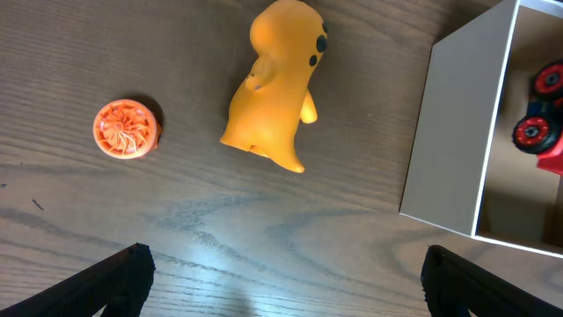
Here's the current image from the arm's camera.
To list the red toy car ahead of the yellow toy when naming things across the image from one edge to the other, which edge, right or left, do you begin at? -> right
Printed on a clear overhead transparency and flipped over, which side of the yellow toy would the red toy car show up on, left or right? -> left
